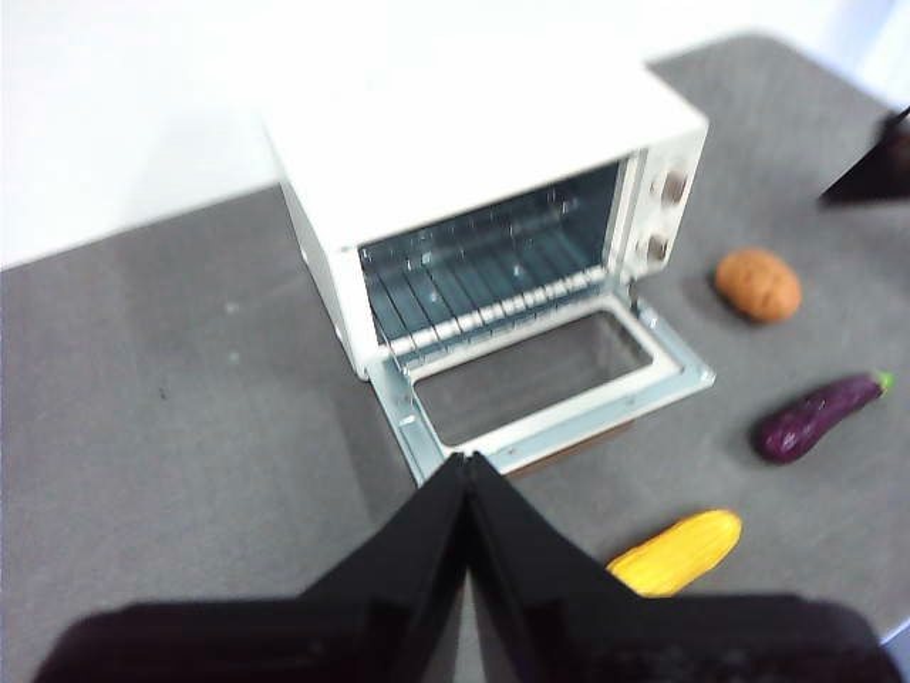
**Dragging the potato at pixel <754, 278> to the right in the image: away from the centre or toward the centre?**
away from the centre

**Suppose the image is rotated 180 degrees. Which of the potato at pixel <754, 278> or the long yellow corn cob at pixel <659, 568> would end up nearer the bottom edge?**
the potato

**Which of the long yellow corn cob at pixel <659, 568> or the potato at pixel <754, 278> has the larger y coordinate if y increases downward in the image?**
the long yellow corn cob

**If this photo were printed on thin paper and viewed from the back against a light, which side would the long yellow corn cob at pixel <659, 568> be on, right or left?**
left

